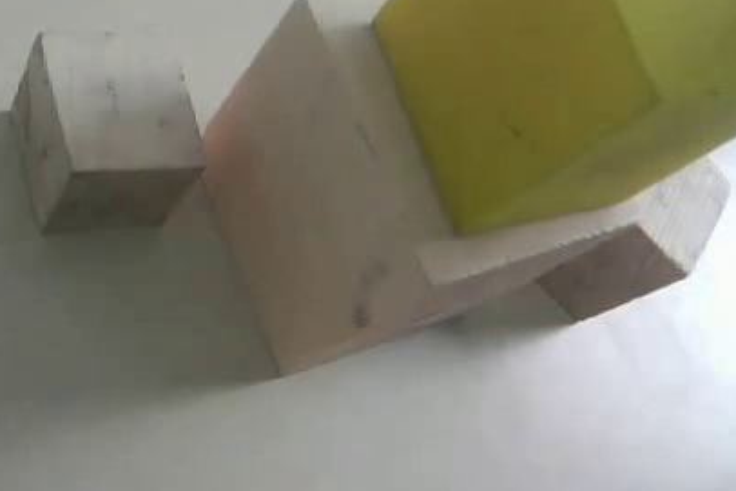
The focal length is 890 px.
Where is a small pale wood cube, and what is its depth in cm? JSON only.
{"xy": [102, 111], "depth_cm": 23.1}
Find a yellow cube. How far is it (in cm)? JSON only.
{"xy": [559, 96], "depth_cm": 17.7}
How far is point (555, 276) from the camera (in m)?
0.323
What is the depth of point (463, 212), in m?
0.207
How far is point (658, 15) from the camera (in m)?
0.162
